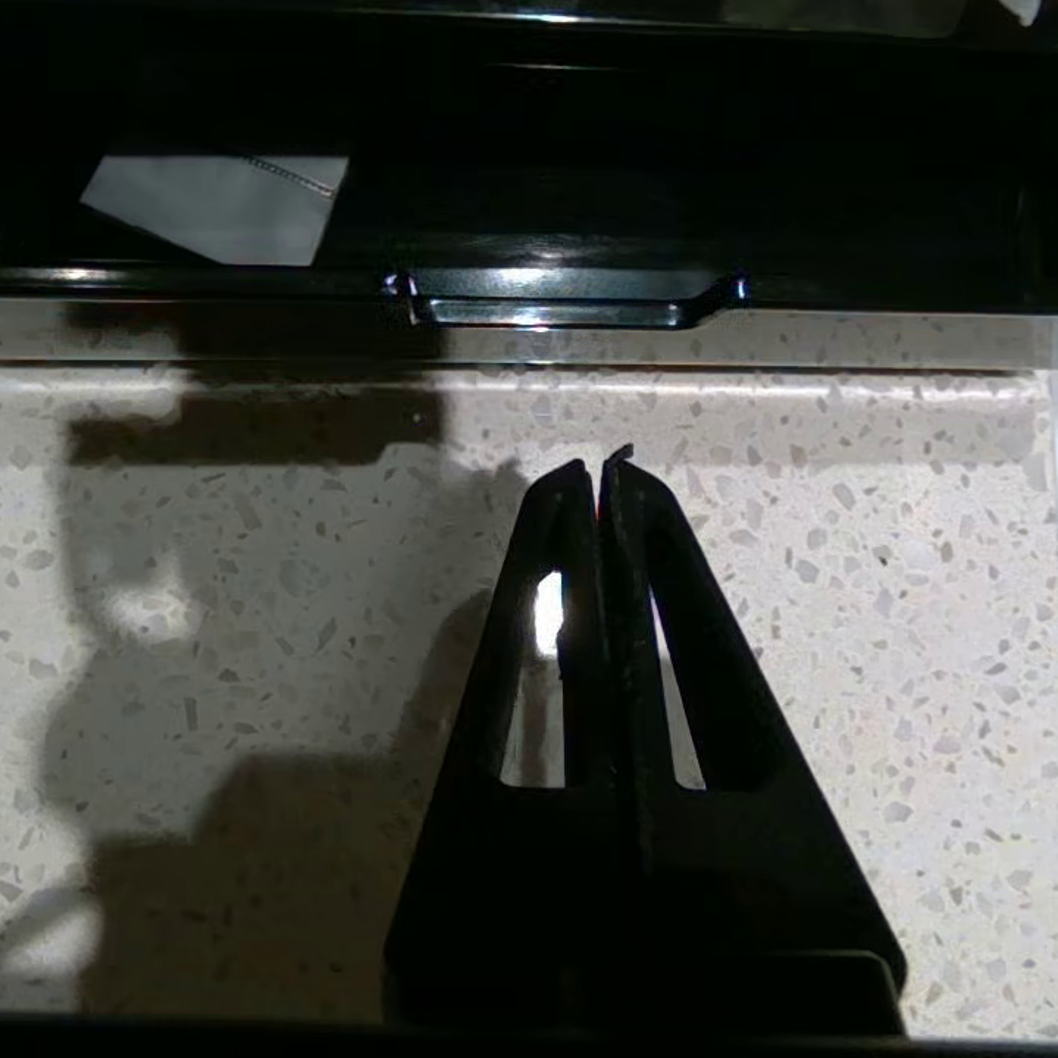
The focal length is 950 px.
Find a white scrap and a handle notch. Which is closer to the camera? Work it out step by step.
White scrap: at (215, 206), depth ≈ 16.3 cm
Handle notch: at (567, 310), depth ≈ 13.8 cm
Compare the depths: 13.8 < 16.3
Closer: handle notch
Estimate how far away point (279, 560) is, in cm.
17.8
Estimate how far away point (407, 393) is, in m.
0.181
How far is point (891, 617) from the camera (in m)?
0.188
